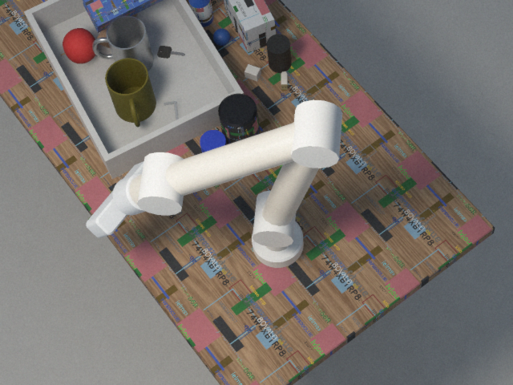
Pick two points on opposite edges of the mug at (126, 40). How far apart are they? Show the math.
Real size: about 9.0 cm
Endpoints: (121, 58), (133, 17)
Size in pixels = sqrt((133 - 121)^2 + (58 - 17)^2) = 43 px
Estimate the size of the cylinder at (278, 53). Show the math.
Real size: about 8.1 cm
Endpoints: (277, 34), (280, 72)
Size in pixels = sqrt((280 - 277)^2 + (72 - 34)^2) = 38 px
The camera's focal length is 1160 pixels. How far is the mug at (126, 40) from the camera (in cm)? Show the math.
Distance from the camera = focal length * real size / size in pixels = 1160 * 9.0 / 43 = 242.8 cm
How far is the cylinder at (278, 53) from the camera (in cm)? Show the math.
Distance from the camera = focal length * real size / size in pixels = 1160 * 8.1 / 38 = 247.3 cm
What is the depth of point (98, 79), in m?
2.39
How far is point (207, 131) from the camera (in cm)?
224.7
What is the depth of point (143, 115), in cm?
232.5
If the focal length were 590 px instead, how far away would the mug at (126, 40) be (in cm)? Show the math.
Distance from the camera = focal length * real size / size in pixels = 590 * 9.0 / 43 = 123.5 cm
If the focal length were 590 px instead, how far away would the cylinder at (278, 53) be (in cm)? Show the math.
Distance from the camera = focal length * real size / size in pixels = 590 * 8.1 / 38 = 125.8 cm
